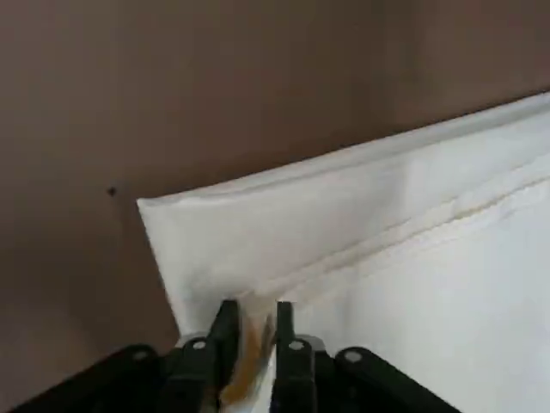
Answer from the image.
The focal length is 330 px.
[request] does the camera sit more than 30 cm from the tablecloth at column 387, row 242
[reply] No.
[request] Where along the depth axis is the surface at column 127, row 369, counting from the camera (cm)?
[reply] That's 9.7 cm.
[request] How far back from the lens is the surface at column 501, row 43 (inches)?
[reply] 7.6 in from the camera.
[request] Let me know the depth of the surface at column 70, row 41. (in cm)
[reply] It's about 13.1 cm away.
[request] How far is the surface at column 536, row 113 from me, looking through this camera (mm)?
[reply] About 196 mm from the camera.
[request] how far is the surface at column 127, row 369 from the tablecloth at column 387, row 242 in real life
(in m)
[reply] Somewhere around 0.136 m.
